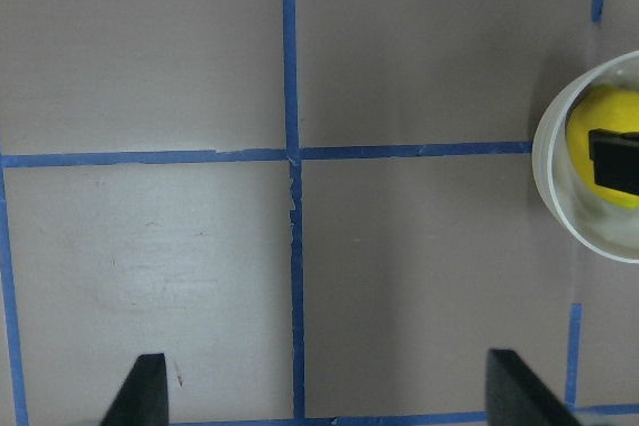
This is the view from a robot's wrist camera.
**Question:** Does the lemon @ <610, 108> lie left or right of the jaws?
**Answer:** right

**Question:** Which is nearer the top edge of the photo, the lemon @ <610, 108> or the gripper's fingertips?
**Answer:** The lemon @ <610, 108>.

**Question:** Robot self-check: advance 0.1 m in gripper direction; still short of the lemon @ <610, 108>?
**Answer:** Yes.

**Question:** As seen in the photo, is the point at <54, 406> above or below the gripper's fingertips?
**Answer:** Below.

